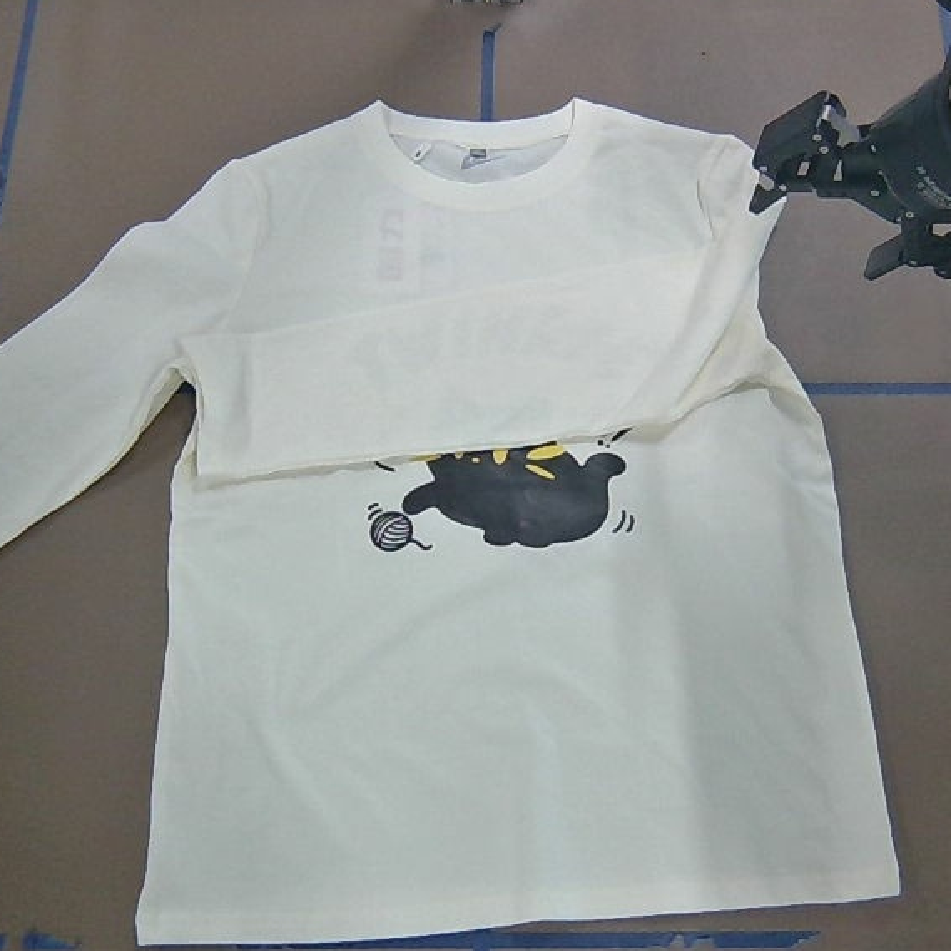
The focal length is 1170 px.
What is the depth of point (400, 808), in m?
0.785
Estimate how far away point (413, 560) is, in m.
0.849
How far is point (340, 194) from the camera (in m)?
0.958
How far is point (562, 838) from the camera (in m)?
0.776
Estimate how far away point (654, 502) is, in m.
0.864
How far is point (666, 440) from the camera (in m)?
0.884
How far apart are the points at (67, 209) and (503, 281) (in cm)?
36.0
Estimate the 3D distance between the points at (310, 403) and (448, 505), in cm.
13.6
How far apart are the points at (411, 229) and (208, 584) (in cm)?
33.0
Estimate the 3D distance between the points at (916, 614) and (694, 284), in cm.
30.5
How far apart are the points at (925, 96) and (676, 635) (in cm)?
38.5
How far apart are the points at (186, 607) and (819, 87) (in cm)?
68.9
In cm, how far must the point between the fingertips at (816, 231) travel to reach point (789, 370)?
14.4
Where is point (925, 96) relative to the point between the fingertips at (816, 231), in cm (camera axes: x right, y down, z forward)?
1.7, -3.1, -15.5
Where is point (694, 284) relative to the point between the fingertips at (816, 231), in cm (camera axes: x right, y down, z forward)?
-5.5, 0.2, 15.9
